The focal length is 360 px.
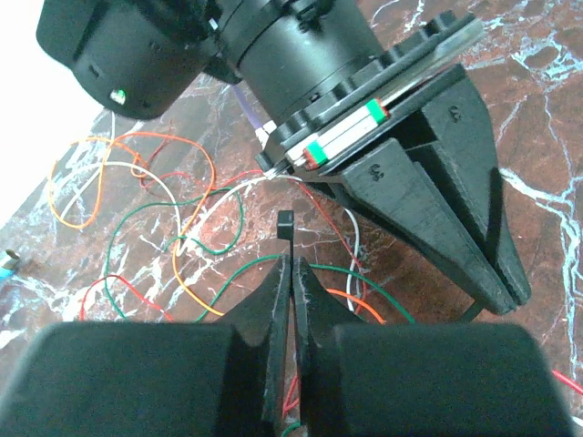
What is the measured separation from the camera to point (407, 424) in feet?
0.10

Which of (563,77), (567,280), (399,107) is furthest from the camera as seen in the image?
(563,77)

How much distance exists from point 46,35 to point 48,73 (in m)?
0.45

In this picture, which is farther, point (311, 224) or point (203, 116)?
point (203, 116)

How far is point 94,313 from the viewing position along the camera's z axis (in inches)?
11.89

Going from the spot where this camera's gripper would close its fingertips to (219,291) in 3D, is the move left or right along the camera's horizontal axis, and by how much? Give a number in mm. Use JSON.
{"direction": "left", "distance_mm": 45}

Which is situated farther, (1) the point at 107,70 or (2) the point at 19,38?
(2) the point at 19,38

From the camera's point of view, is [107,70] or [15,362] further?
[15,362]

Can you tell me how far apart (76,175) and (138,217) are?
19.0cm

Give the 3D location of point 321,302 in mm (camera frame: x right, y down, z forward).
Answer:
(8, 22, 96)

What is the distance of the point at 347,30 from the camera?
0.13 meters

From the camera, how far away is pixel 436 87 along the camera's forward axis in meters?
0.11

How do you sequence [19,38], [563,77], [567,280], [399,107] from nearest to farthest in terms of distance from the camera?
1. [399,107]
2. [567,280]
3. [563,77]
4. [19,38]

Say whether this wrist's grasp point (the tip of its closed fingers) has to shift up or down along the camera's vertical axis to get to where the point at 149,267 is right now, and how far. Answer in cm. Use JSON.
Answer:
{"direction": "down", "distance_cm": 2.2}

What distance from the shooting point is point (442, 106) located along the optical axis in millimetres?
115

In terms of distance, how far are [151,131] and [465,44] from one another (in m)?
0.39

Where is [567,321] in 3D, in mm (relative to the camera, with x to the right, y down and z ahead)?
(118, 44, 152)

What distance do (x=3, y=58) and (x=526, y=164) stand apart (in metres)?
0.62

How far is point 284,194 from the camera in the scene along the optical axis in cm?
26.9

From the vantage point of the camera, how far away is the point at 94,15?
152mm

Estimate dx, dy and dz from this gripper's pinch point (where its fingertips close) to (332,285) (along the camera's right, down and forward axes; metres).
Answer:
(0.030, 0.021, 0.062)

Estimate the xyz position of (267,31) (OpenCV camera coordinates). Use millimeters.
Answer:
(-9, -70, 132)

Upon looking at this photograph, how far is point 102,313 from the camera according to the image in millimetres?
297

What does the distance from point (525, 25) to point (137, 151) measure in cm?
39.2

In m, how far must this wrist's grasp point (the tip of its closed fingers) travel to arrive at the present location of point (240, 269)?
0.11

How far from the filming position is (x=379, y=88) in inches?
4.62

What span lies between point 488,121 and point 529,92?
133 millimetres
